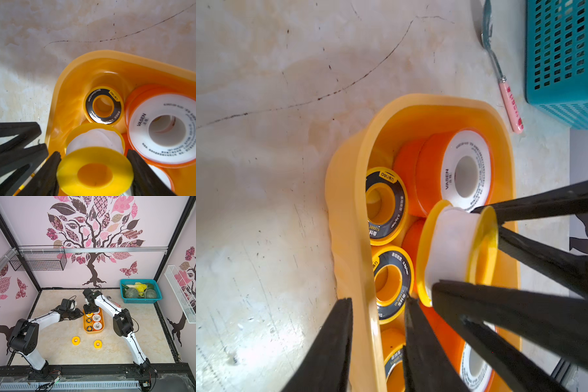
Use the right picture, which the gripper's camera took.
Operator: You're looking through the wrist camera. How would you move to aim straight at the pink-handled spoon @ (x=509, y=102)? Tell me briefly.
Robot: Move the gripper 0.192 m right and 0.051 m up.
Operator: how far forward must the claw go to be level with the pink-handled spoon @ (x=509, y=102)
Tell me briefly.
Robot: 0.267 m more.
